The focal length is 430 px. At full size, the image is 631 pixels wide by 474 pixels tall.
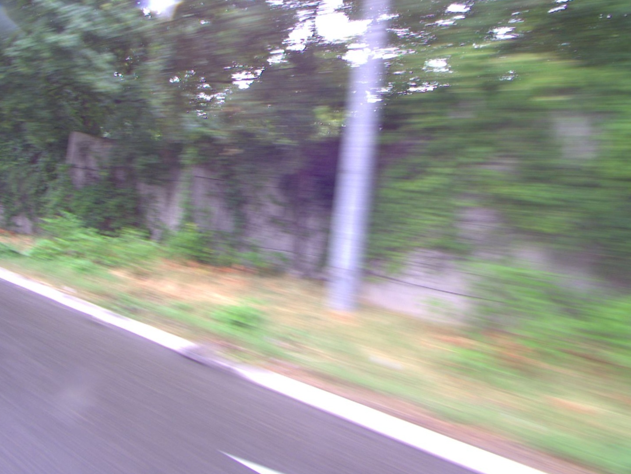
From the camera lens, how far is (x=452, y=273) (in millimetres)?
6368

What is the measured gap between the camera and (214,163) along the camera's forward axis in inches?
421

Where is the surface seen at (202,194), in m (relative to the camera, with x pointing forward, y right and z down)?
(10.67, -2.75, -1.01)

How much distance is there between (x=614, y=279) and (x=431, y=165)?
9.47 feet

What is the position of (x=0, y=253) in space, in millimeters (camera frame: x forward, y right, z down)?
(9125, -6512, 328)

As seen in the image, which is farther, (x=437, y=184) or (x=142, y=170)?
(x=142, y=170)

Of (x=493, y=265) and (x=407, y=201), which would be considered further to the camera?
(x=407, y=201)

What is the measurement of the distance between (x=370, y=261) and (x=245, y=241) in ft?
13.6

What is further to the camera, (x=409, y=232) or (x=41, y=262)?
(x=41, y=262)

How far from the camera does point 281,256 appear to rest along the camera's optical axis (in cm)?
1001

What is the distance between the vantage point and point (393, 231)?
24.0 feet

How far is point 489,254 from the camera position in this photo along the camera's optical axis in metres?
6.09

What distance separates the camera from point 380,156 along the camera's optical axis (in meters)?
8.02

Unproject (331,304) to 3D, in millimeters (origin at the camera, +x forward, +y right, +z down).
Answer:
(6604, 251, 990)

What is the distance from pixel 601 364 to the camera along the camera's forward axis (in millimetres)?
4811

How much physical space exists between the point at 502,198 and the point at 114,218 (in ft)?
35.9

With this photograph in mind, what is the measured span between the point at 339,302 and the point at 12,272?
5981mm

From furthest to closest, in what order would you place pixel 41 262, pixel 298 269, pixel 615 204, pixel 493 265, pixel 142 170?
pixel 142 170 → pixel 298 269 → pixel 41 262 → pixel 615 204 → pixel 493 265

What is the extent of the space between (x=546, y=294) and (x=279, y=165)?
6924 mm

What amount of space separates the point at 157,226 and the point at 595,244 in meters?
11.3

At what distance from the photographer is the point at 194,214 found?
10593 millimetres

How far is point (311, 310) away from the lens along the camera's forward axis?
6.21 metres

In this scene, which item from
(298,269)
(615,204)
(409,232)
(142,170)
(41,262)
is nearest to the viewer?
(615,204)
